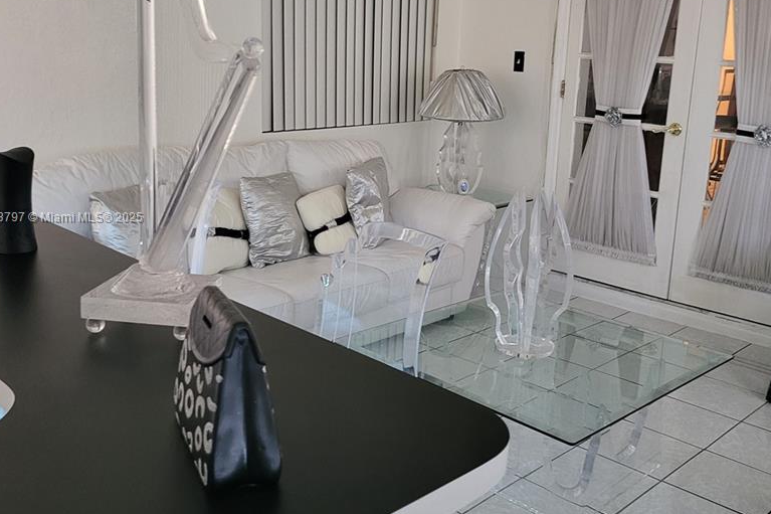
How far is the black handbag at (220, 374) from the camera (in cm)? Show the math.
Edge pixels: (207, 285), (242, 486)
Physical span ≈ 25.8 cm
Apparent span = √((242 - 207)² + (486 - 285)²) = 204 px
Focal length ≈ 840 px
Distance = focal length · physical span / apparent span = 840 · 25.8 / 204 = 106.2 cm
